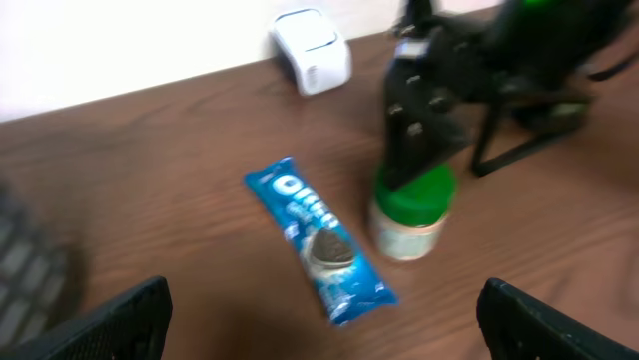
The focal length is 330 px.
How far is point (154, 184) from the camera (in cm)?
38.5
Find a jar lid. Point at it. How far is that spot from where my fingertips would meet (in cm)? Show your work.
Where the fingertips would meet: at (318, 295), depth ≈ 9.5 cm
Jar lid: at (415, 205), depth ≈ 25.3 cm
Ahead = object depth - fingertip depth = 25.3 - 9.5 = 15.8 cm
Right of the fingertips ≈ 7.4 cm
Down from the fingertips ≈ -1.4 cm
Distance = √(ahead² + right² + down²) = √(15.8² + 7.4² + (-1.4)²) = 17.5 cm
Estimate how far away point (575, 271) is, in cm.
29.9
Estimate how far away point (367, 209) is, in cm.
35.5
